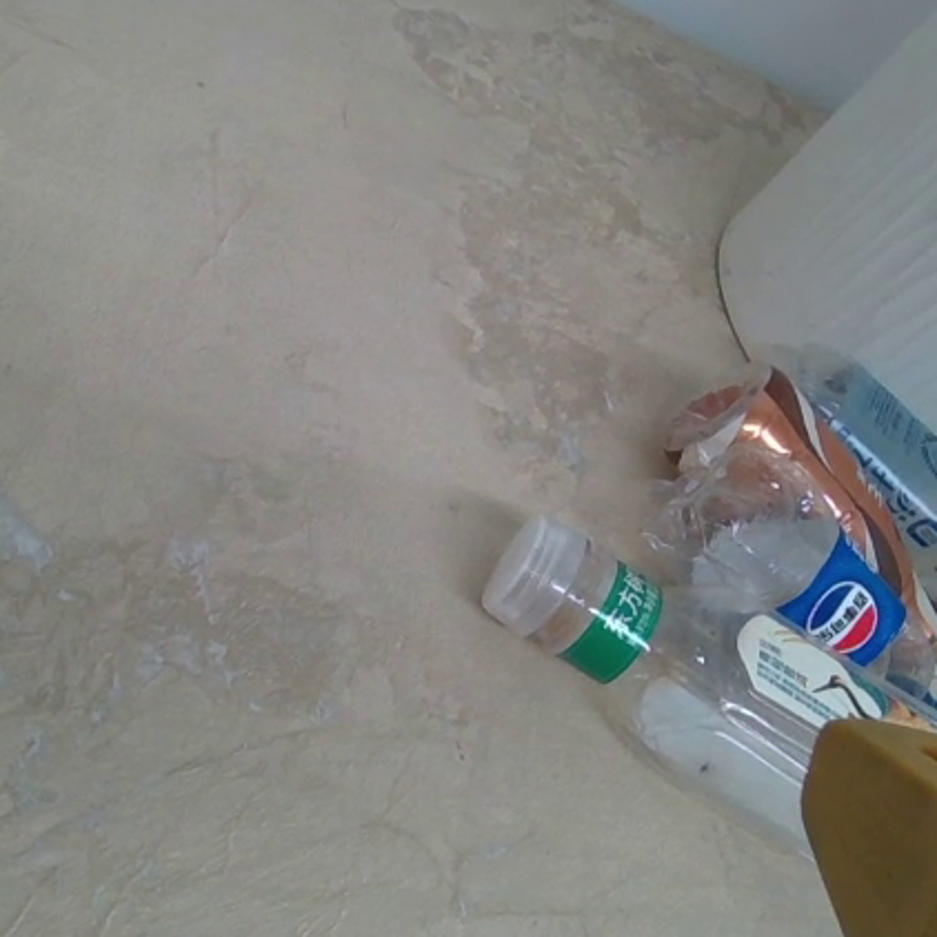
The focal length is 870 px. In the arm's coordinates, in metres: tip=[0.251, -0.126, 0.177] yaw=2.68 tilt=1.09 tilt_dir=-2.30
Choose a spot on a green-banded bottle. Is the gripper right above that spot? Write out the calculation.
Green-banded bottle: at (591, 602)
Where the gripper would land: (77, 902)
Gap right in the image ≈ 0.141 m
Gap up in the image ≈ 0.091 m
Image right, in the arm's axes = (cos(yaw), sin(yaw)) = (cos(2.68), sin(2.68)) = (-0.895, 0.445)
Image up, in the arm's axes = (-sin(yaw), cos(yaw)) = (-0.445, -0.895)
Move = gap right · image right + gap up · image up = 0.141 · (-0.895, 0.445) + 0.091 · (-0.445, -0.895) = (-0.167, -0.019) m
New position = tip + move = (0.251, -0.126) + (-0.167, -0.019) = (0.084, -0.145) m
Length of the move = √((-0.167)² + (-0.019)²) = 0.168 m
Lined up (within 0.02 m)? 0.168 ≥ 0.02, so no
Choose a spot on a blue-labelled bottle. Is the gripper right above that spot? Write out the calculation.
Blue-labelled bottle: at (824, 602)
Where the gripper would land: (77, 902)
Gap right in the image ≈ 0.229 m
Gap up in the image ≈ 0.099 m
Image right, in the arm's axes = (cos(yaw), sin(yaw)) = (cos(2.68), sin(2.68)) = (-0.895, 0.445)
Image up, in the arm's axes = (-sin(yaw), cos(yaw)) = (-0.445, -0.895)
Move = gap right · image right + gap up · image up = 0.229 · (-0.895, 0.445) + 0.099 · (-0.445, -0.895) = (-0.249, 0.013) m
New position = tip + move = (0.251, -0.126) + (-0.249, 0.013) = (0.002, -0.113) m
Length of the move = √((-0.249)² + 0.013²) = 0.249 m
Lined up (within 0.02 m)? 0.249 ≥ 0.02, so no
